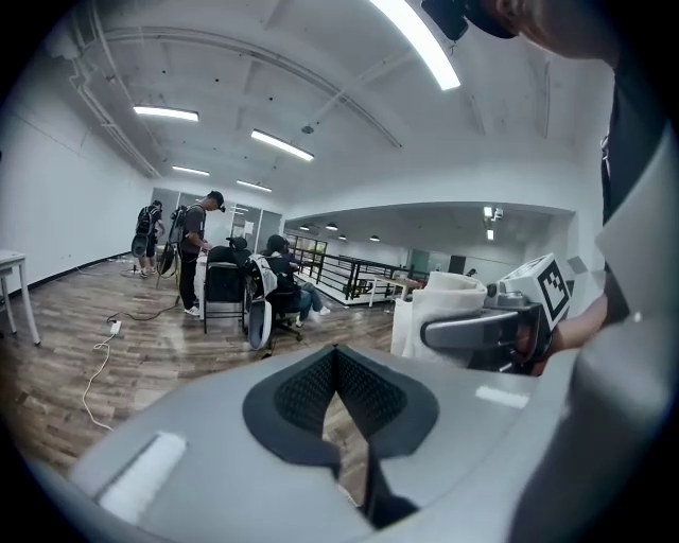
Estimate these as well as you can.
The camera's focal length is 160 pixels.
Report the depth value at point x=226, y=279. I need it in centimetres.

Estimated at 163.4 cm.

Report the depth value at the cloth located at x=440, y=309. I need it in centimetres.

Estimated at 14.2 cm.

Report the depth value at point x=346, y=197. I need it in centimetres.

Estimated at 379.7 cm.

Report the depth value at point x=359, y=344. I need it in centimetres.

Estimated at 195.3 cm.

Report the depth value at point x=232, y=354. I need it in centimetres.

Estimated at 127.1 cm.

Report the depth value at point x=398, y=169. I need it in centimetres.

Estimated at 266.1 cm.

